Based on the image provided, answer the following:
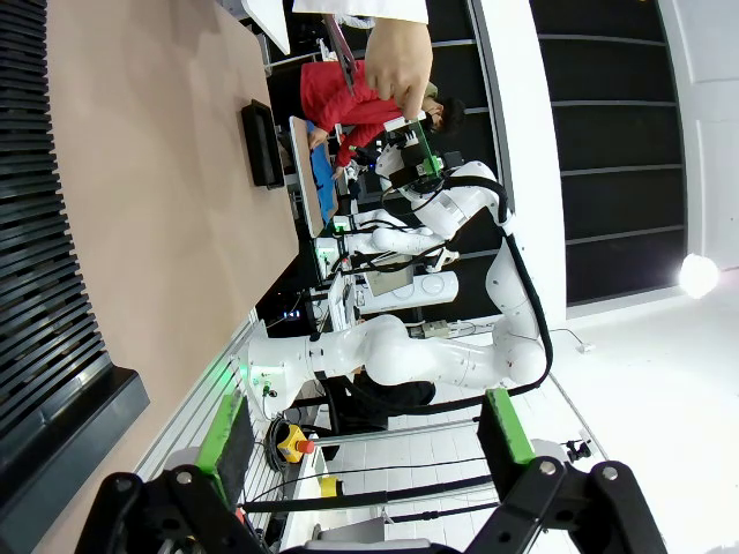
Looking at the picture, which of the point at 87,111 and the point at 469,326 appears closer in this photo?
the point at 87,111

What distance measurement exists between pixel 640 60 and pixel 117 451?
6247 millimetres

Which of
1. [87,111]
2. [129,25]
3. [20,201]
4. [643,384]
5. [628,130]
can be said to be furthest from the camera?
[628,130]

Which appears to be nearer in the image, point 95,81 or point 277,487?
point 95,81

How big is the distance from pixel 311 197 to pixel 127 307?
1.796 meters

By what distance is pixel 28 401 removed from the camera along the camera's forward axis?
0.608ft

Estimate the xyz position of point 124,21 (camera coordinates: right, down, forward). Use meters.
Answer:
(-0.280, -0.299, 0.352)

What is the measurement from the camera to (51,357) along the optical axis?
21.5 cm

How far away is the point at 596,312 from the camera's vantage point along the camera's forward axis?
17.161 ft

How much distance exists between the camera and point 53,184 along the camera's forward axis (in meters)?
0.238

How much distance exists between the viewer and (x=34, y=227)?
0.706 ft

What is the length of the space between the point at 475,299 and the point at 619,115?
10.377ft

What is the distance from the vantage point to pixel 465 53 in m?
4.344

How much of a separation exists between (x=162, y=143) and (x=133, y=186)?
3.75 inches

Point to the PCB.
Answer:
[424, 149]

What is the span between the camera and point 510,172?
4.629 meters

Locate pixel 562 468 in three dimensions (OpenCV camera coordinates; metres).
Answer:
(0.057, 0.054, 0.106)

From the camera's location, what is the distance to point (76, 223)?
0.945ft
